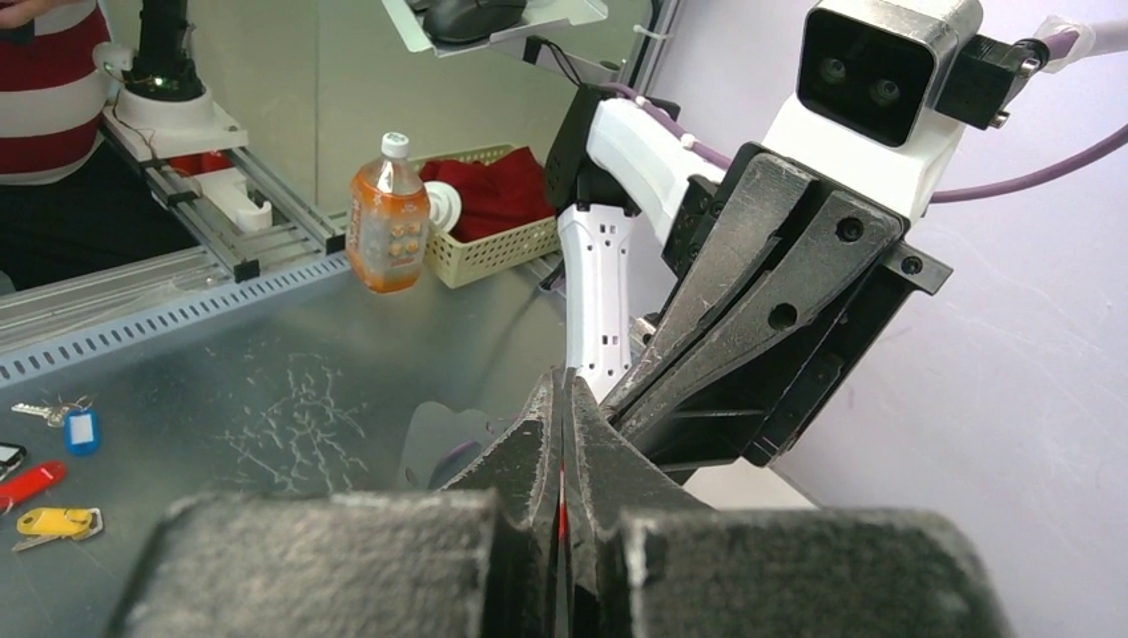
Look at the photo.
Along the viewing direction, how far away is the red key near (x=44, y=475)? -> Around 47.6 cm
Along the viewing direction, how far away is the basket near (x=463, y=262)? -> Around 77.1 cm
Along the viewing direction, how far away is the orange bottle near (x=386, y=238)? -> Around 68.6 cm
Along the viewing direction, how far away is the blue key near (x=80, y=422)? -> Around 51.3 cm
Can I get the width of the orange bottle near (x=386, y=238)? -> Around 8.9 cm
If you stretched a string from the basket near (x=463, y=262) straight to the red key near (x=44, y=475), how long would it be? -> Around 46.8 cm
